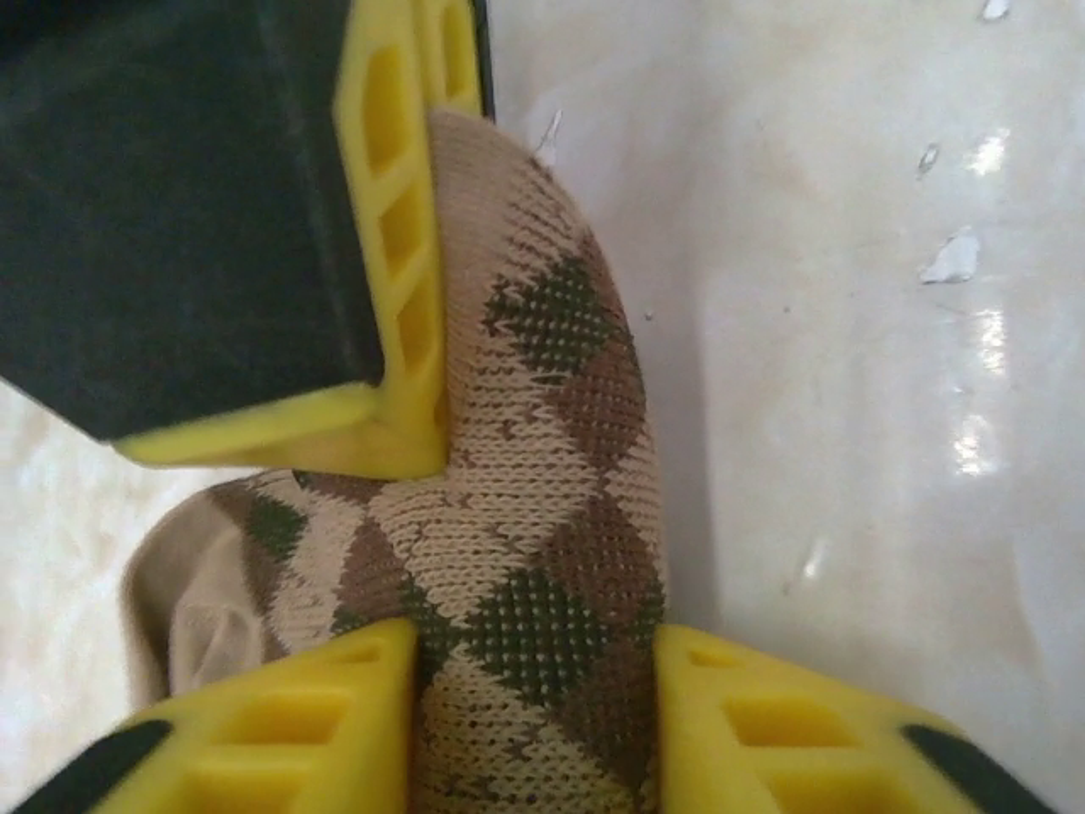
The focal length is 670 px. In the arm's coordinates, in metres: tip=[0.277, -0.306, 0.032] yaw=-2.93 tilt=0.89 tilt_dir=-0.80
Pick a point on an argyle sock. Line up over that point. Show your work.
Argyle sock: at (543, 509)
Where the gripper would land: (537, 656)
Offset right in the picture ~ 0.010 m
Offset up in the picture ~ 0.018 m
Picture right, in the arm's axes = (cos(yaw), sin(yaw)) = (cos(-2.93), sin(-2.93)) = (-0.978, -0.210)
Picture up, in the arm's axes = (-sin(yaw), cos(yaw)) = (0.210, -0.978)
Move = offset right * picture right + offset up * picture up = 0.010 * (-0.978, -0.210) + 0.018 * (0.210, -0.978) = (-0.006, -0.020) m
New position = tip + move = (0.277, -0.306) + (-0.006, -0.020) = (0.271, -0.326) m
Length of the move = sqrt((-0.006)**2 + (-0.020)**2) = 0.021 m
Lined up before moving (within 0.02 m)? 0.021 >= 0.02, so no
